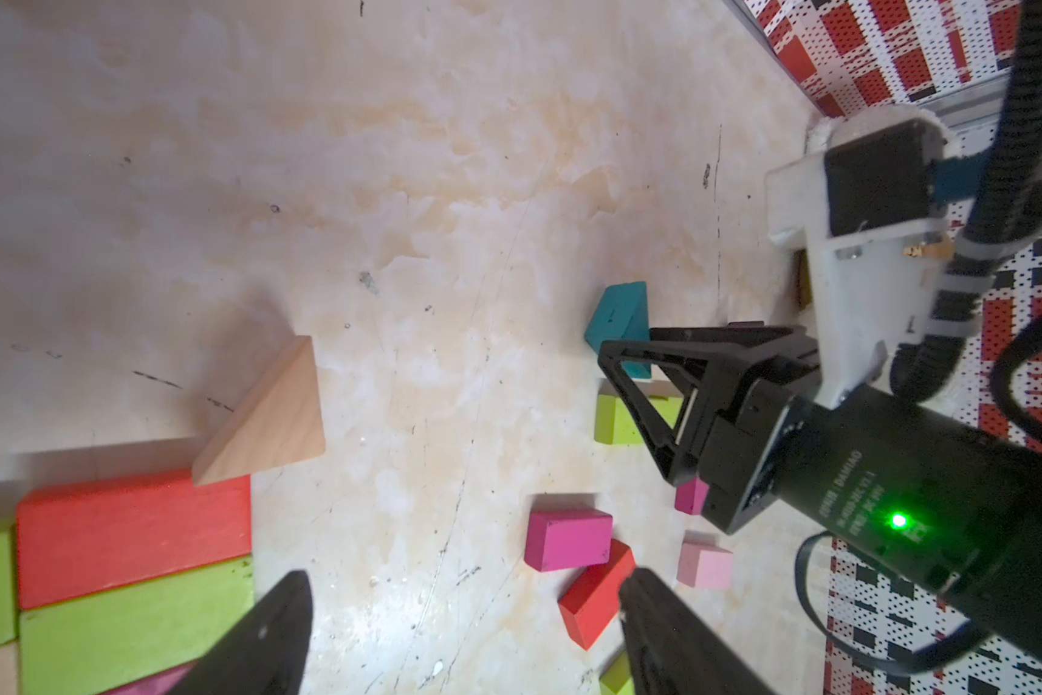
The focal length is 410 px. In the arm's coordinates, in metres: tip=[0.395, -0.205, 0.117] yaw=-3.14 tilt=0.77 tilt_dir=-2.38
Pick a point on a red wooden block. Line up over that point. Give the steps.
Red wooden block: pixel (110, 533)
Going straight down, the gripper lands at: (333, 490)
Offset right in the image ≈ -0.073 m
Offset up in the image ≈ 0.001 m
Image right, in the arm's axes = (cos(yaw), sin(yaw)) = (cos(-3.14), sin(-3.14)) = (-1.000, -0.002)
Image up, in the arm's axes = (-sin(yaw), cos(yaw)) = (0.002, -1.000)
Move = offset right × image right + offset up × image up = -0.073 × (-1.000, -0.002) + 0.001 × (0.002, -1.000) = (0.073, -0.001) m
Goal = tip + move = (0.395, -0.205) + (0.073, -0.001) = (0.468, -0.206) m
Distance to move = √(0.073² + (-0.001)²) = 0.073 m
Lined up to begin with (within 0.02 m)? 0.073 ≥ 0.02, so no
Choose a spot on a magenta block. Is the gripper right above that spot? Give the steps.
Magenta block: pixel (567, 538)
Going straight down, the gripper lands at: (333, 490)
Offset right in the image ≈ 0.133 m
Offset up in the image ≈ -0.043 m
Image right, in the arm's axes = (cos(yaw), sin(yaw)) = (cos(-3.14), sin(-3.14)) = (-1.000, -0.002)
Image up, in the arm's axes = (-sin(yaw), cos(yaw)) = (0.002, -1.000)
Move = offset right × image right + offset up × image up = 0.133 × (-1.000, -0.002) + (-0.043) × (0.002, -1.000) = (-0.133, 0.043) m
Goal = tip + move = (0.395, -0.205) + (-0.133, 0.043) = (0.262, -0.162) m
Distance to move = √((-0.133)² + 0.043²) = 0.140 m
Lined up (within 0.02 m)? 0.140 ≥ 0.02, so no
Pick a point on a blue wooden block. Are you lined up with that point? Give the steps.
Blue wooden block: pixel (620, 315)
Going straight down, the gripper lands at: (333, 490)
Offset right in the image ≈ 0.165 m
Offset up in the image ≈ 0.081 m
Image right, in the arm's axes = (cos(yaw), sin(yaw)) = (cos(-3.14), sin(-3.14)) = (-1.000, -0.002)
Image up, in the arm's axes = (-sin(yaw), cos(yaw)) = (0.002, -1.000)
Move = offset right × image right + offset up × image up = 0.165 × (-1.000, -0.002) + 0.081 × (0.002, -1.000) = (-0.165, -0.081) m
Goal = tip + move = (0.395, -0.205) + (-0.165, -0.081) = (0.230, -0.286) m
Distance to move = √((-0.165)² + (-0.081)²) = 0.184 m
Lined up (within 0.02 m)? 0.184 ≥ 0.02, so no
